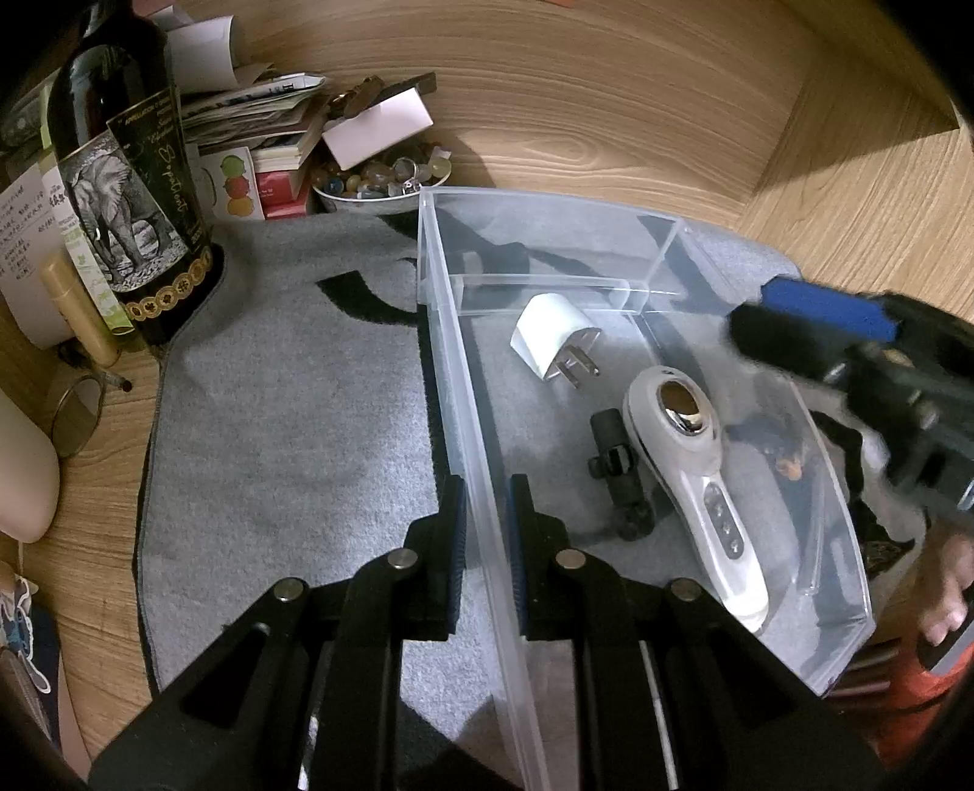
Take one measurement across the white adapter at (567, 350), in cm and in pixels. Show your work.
Actual span ≈ 5.0 cm
Edges: (522, 311), (596, 375)
Apparent span = √((596 − 522)² + (375 − 311)²) = 98 px
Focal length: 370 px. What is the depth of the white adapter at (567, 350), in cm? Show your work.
Distance from the camera = focal length × actual span / apparent span = 370 × 5.0 / 98 = 18.9 cm
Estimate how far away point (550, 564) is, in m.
0.08
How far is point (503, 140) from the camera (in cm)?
28.8
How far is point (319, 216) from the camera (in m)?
0.21
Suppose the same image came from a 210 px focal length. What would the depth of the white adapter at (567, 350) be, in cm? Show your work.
Distance from the camera = focal length × actual span / apparent span = 210 × 5.0 / 98 = 10.7 cm
